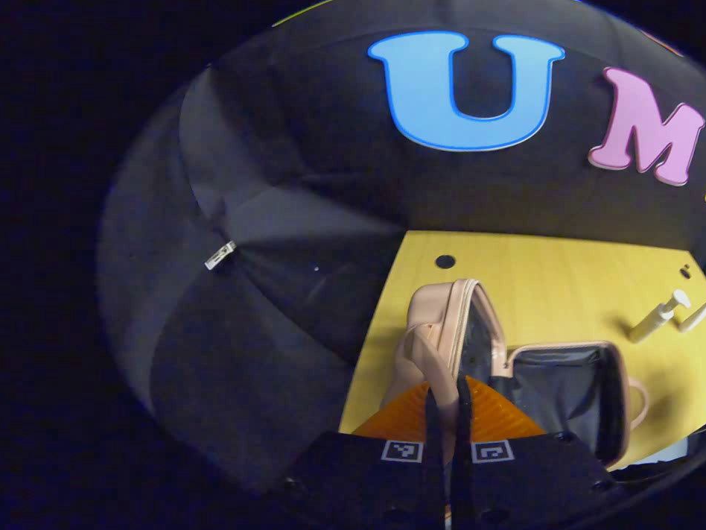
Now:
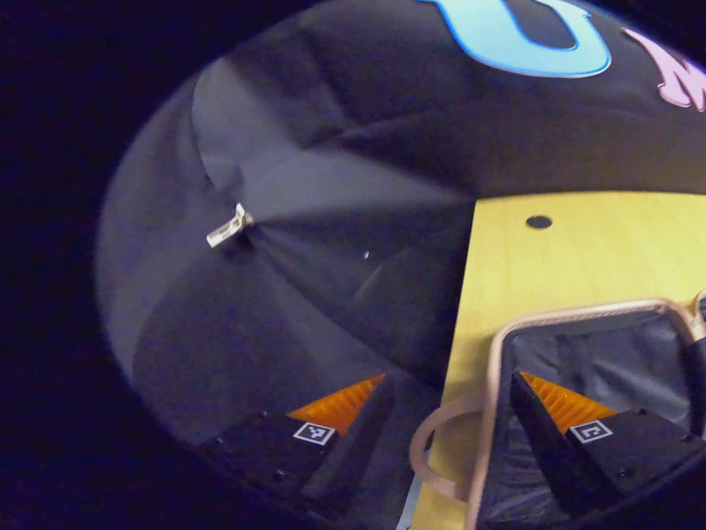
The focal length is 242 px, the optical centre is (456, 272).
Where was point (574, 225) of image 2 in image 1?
[471, 268]
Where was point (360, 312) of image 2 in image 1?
[309, 312]
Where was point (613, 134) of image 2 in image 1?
[526, 193]
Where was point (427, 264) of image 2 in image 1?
[363, 276]
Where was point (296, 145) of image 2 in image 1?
[266, 182]
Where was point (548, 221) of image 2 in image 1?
[452, 262]
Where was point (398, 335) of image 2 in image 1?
[336, 329]
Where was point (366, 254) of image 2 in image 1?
[316, 268]
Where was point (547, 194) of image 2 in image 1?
[465, 233]
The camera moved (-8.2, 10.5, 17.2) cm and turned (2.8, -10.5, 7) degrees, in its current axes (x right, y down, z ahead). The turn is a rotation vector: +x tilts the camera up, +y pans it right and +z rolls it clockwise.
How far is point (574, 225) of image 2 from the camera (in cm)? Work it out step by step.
Match in image 1: (471, 268)
Lens distortion: too large to triangulate
Depth by eye ≈ 42.8 cm
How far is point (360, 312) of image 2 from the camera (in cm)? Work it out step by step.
Match in image 1: (309, 312)
Lens distortion: too large to triangulate
Depth by eye ≈ 47.1 cm
